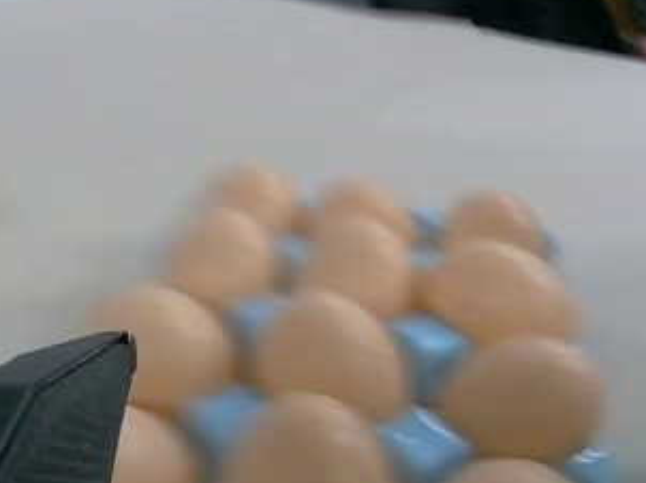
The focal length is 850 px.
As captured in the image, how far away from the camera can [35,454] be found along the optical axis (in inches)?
2.90

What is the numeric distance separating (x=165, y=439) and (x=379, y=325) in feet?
0.225

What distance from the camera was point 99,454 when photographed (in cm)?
9.2

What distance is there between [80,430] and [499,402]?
0.144 m

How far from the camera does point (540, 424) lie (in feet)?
0.675

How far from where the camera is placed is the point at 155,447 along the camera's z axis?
7.39 inches

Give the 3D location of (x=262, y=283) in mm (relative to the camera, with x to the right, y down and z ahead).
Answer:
(-20, 14, 272)

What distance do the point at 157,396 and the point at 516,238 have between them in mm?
144

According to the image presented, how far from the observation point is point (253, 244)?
276 millimetres

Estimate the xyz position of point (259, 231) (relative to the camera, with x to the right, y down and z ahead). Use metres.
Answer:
(-0.021, -0.003, 0.283)

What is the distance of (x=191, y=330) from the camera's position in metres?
0.229

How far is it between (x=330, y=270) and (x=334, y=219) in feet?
0.082

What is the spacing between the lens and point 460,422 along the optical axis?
0.212 meters

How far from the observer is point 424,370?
0.233 metres

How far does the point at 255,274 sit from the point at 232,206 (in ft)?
0.132

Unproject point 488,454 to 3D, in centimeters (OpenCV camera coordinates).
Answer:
(4.1, 5.3, 20.6)

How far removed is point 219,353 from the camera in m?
0.228
